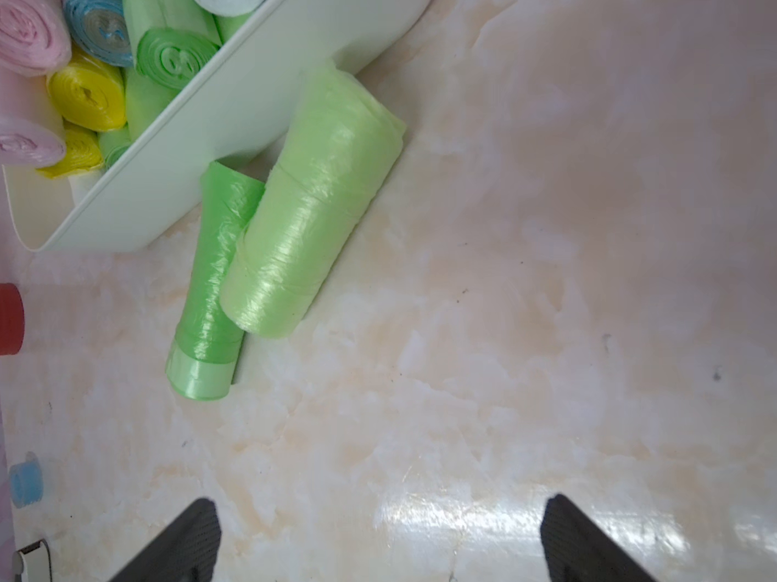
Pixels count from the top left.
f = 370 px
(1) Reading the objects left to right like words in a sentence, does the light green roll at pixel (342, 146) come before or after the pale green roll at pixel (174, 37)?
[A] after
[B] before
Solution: A
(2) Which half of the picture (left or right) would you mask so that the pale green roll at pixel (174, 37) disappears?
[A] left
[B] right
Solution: A
